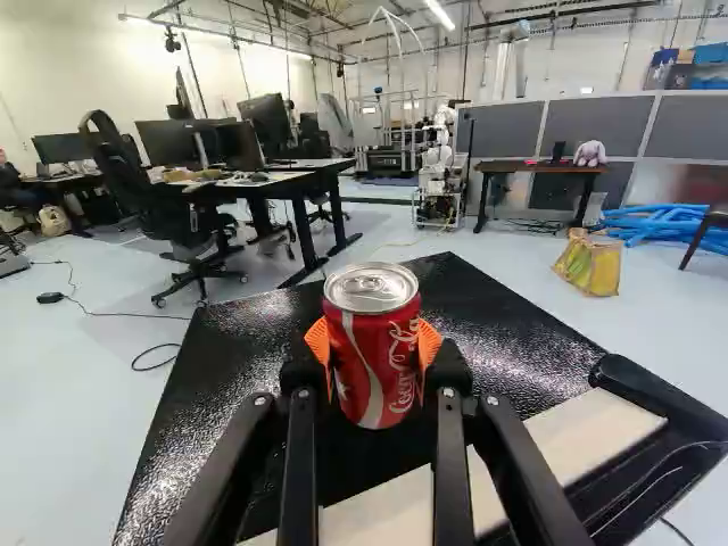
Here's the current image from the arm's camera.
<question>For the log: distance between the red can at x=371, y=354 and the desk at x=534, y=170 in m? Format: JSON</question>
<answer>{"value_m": 2.91}</answer>
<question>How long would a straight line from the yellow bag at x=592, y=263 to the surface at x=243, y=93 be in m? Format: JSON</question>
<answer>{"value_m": 6.86}</answer>
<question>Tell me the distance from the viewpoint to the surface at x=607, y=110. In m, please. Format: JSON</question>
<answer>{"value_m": 2.51}</answer>
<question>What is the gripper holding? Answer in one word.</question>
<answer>Can</answer>
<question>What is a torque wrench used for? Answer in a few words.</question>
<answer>Tightening bolts to a set torque</answer>
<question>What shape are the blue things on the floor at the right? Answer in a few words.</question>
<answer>Long, thin tubes</answer>
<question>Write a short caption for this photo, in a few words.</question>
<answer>Gripper holding a Coca-Cola can in a workshop</answer>
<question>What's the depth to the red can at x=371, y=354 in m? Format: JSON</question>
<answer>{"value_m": 0.16}</answer>
